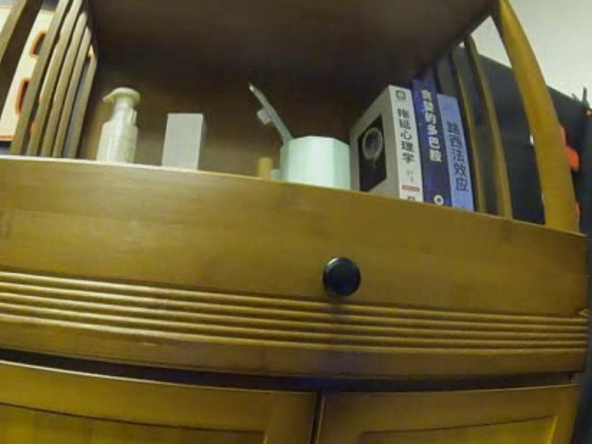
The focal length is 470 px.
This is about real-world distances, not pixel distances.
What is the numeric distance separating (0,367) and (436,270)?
0.983 ft

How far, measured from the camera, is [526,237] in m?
0.341

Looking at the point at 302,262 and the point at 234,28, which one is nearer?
the point at 302,262

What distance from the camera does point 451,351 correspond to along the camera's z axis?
30.1 centimetres

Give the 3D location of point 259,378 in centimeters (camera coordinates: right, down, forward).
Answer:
(-2.0, 11.1, 27.3)

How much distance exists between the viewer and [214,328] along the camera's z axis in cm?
26.5

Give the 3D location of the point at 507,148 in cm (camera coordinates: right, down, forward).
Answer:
(48.3, -19.2, 94.8)

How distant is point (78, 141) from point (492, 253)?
1.863 feet

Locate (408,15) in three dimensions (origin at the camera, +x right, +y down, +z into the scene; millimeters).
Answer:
(178, -331, 585)

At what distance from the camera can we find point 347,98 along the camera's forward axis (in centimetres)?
74.6

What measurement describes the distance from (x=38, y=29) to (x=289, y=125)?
521 millimetres

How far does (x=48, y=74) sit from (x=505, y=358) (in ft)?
1.843

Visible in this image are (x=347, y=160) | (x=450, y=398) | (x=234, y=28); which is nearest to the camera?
(x=450, y=398)

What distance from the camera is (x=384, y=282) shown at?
0.300 m

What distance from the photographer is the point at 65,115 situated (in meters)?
0.542

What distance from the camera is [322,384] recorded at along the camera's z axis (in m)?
0.282

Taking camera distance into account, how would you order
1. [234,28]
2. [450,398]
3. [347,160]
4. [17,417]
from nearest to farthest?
[17,417] → [450,398] → [347,160] → [234,28]

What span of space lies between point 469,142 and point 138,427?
0.545m

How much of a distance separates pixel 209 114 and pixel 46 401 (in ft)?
1.776

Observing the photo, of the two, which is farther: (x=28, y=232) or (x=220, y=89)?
(x=220, y=89)

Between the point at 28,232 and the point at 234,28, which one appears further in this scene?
the point at 234,28

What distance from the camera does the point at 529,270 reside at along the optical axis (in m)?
0.335

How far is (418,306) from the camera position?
0.303m
